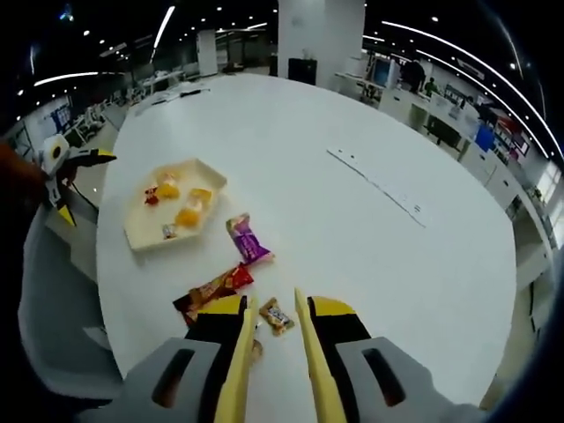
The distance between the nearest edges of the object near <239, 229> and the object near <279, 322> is 5 centimeters.
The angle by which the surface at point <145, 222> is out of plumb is 89°.
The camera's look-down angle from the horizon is 50°.
